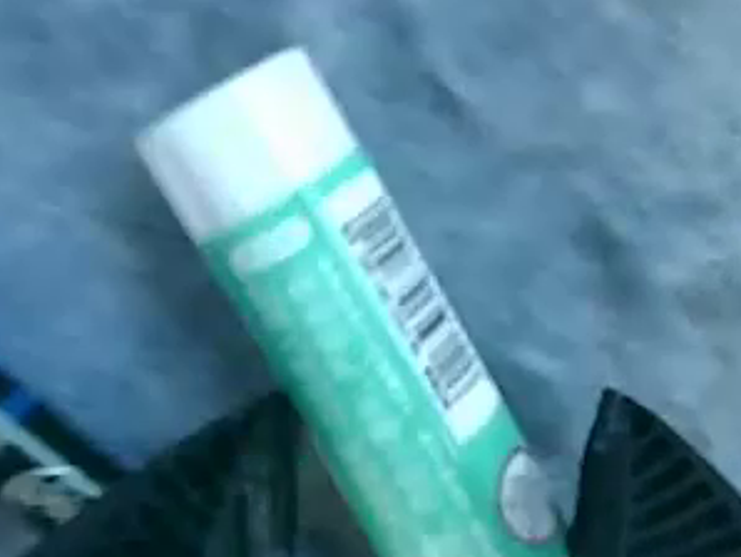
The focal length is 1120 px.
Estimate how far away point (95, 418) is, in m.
0.126
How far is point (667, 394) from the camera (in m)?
0.128
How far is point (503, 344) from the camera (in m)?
0.127
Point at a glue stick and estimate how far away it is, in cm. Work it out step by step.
Location: (262, 172)
Edge pixels: (334, 477), (493, 385)
Size in pixels = √((493 − 334)² + (477 − 385)²) = 184 px
Actual size ≈ 1.9 cm
Distance from the camera = focal length × actual size ÷ size in pixels = 1120 × 1.9 ÷ 184 = 11.6 cm
